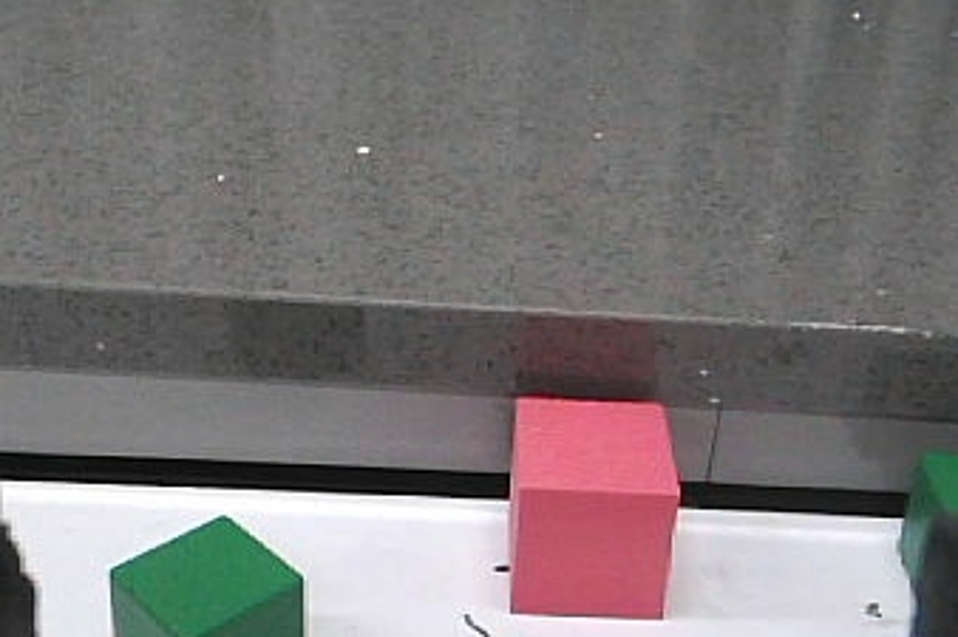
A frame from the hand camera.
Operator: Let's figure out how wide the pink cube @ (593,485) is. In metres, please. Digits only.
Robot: 0.060
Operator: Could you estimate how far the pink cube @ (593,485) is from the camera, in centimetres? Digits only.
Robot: 50.8
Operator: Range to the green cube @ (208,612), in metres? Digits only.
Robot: 0.454
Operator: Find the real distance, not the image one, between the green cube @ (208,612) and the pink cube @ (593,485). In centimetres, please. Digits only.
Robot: 14.4
